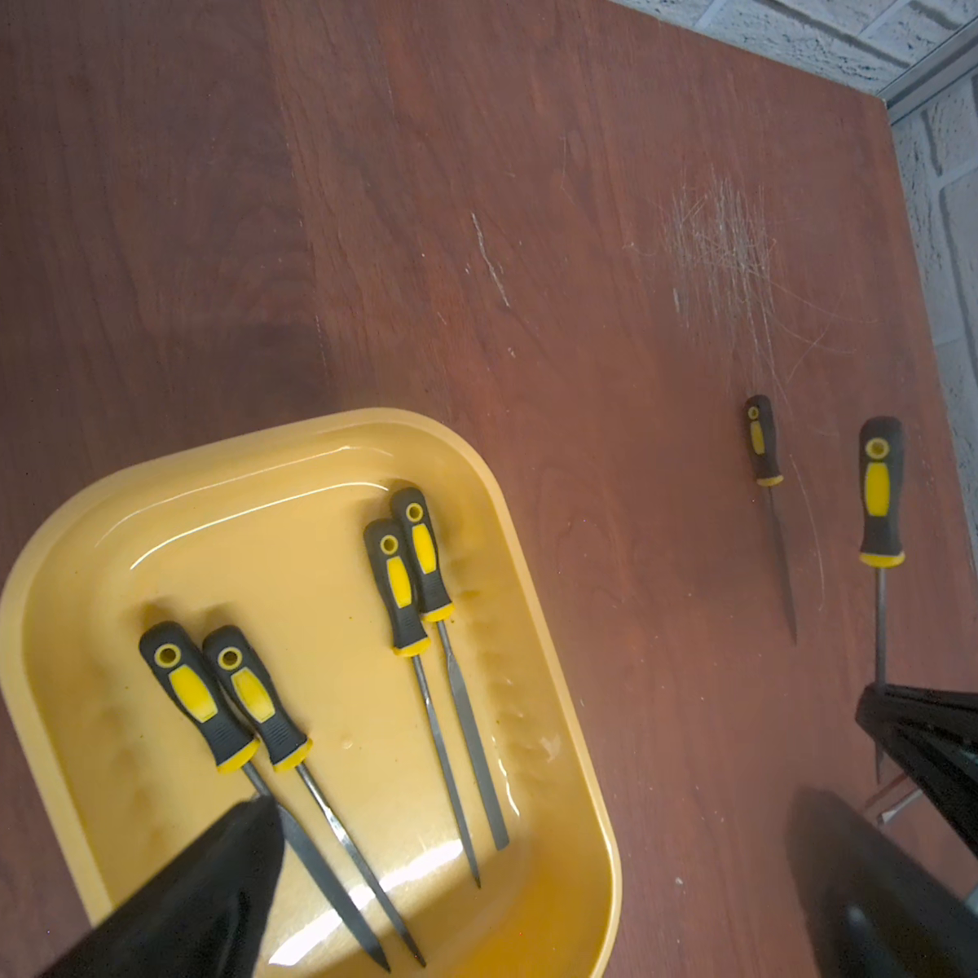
### on the wrist cam picture how far up or down is the thin pale scratch at x=473, y=212 from where the fingers aim
Tell me briefly.
Should be 84 mm up.

### How far ahead of your fingertips is the thin pale scratch at x=473, y=212, counting only the way the gripper faces? Answer in a sentence.
It's 291 mm.

### The thin pale scratch at x=473, y=212, relative to the gripper: left side or right side? Tell me briefly.
Left.

